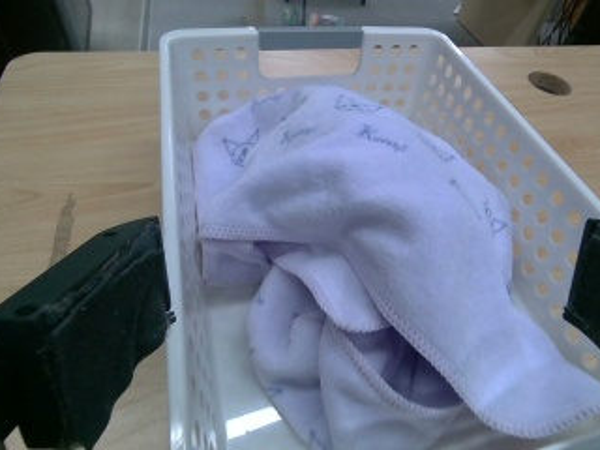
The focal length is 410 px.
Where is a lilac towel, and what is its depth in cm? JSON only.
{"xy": [349, 214], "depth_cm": 19.2}
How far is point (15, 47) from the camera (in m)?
1.04
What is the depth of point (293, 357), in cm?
19.8
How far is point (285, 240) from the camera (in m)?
0.21
